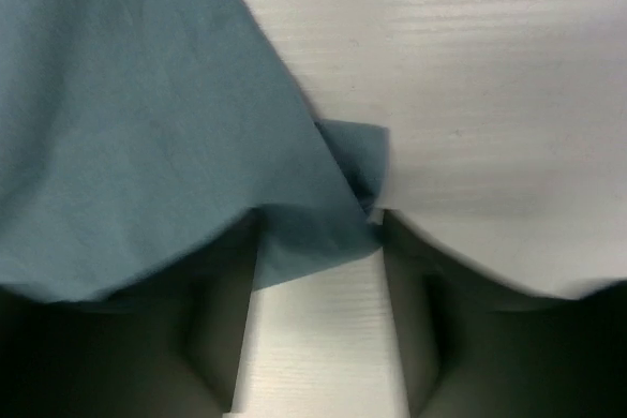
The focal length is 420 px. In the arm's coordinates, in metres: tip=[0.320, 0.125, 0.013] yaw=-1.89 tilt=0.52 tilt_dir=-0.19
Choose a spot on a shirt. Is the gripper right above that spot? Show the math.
Shirt: pixel (344, 172)
Spot straight below the gripper: (320, 207)
Gap right in the image ≈ 0.008 m
Gap up in the image ≈ 0.013 m
Image right, in the arm's axes = (cos(yaw), sin(yaw)) = (cos(-1.89), sin(-1.89)) = (-0.314, -0.949)
Image up, in the arm's axes = (-sin(yaw), cos(yaw)) = (0.949, -0.314)
Move = gap right · image right + gap up · image up = 0.008 · (-0.314, -0.949) + 0.013 · (0.949, -0.314) = (0.010, -0.012) m
Target = tip + move = (0.320, 0.125) + (0.010, -0.012) = (0.330, 0.113) m
Length of the move = √(0.010² + (-0.012)²) = 0.016 m
Lined up (within 0.02 m)? 0.016 < 0.02, so yes
